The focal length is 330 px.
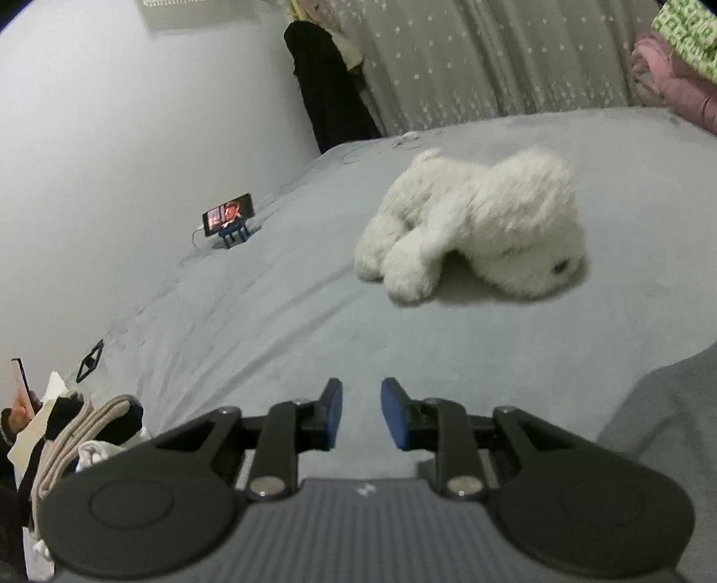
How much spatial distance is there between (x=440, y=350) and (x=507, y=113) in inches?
80.34

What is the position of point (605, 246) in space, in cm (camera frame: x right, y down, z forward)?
(25.8, -6.7, 28.7)

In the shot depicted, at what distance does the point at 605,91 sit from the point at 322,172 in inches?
69.22

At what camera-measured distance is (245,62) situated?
1565mm

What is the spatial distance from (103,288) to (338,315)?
1276 mm

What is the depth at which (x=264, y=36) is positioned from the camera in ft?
5.394

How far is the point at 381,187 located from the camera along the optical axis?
70.7cm

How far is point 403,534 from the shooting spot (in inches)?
1.76

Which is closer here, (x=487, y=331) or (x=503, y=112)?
(x=487, y=331)

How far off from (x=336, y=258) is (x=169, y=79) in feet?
5.446

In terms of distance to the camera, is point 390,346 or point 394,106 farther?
point 394,106

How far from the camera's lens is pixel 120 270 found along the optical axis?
1138mm

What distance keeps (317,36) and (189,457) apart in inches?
97.98

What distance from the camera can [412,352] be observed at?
0.925ft

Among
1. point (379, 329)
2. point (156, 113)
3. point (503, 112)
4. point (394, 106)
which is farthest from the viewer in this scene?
point (394, 106)

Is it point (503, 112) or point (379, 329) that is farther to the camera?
point (503, 112)

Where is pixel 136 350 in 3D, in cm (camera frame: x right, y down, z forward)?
(-44.8, 8.1, 54.1)

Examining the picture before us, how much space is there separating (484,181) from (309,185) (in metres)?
0.879

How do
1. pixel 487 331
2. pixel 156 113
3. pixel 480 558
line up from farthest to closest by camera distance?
1. pixel 156 113
2. pixel 487 331
3. pixel 480 558

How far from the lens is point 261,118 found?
1708 millimetres

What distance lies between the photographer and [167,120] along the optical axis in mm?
1245

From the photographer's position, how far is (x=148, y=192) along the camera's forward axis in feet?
4.006

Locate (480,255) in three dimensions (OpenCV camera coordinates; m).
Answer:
(0.106, -0.049, 0.292)
